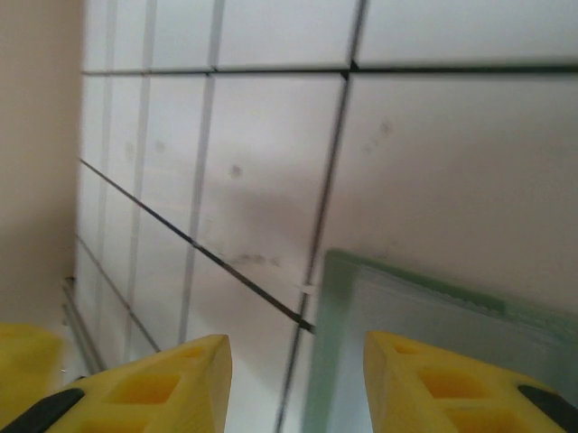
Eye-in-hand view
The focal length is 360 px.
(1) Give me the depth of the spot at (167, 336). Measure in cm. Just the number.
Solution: 25.5
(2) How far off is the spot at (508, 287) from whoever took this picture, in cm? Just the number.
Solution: 9.1
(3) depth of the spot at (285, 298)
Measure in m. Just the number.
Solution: 0.157
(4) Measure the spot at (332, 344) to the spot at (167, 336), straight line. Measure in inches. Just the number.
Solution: 6.4
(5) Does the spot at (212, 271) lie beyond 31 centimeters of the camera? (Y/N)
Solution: N.
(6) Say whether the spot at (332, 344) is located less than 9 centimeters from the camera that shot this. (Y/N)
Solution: N.
